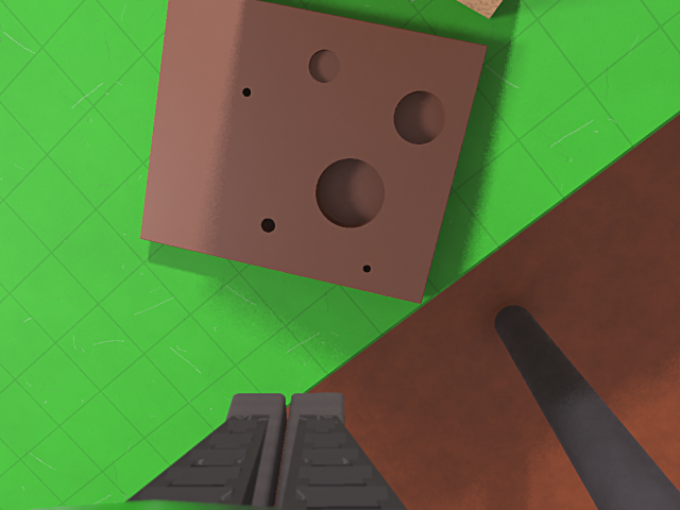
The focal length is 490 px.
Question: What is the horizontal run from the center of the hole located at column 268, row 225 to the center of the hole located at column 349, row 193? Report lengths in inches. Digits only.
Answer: 2

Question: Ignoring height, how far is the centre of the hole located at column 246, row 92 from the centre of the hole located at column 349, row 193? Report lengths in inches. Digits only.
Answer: 3

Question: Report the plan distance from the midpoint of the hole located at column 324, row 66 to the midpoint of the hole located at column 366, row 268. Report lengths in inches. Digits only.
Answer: 4

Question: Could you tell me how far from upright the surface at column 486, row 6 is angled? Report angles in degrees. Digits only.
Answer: 0

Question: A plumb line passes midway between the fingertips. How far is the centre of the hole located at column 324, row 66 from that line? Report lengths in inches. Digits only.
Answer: 3

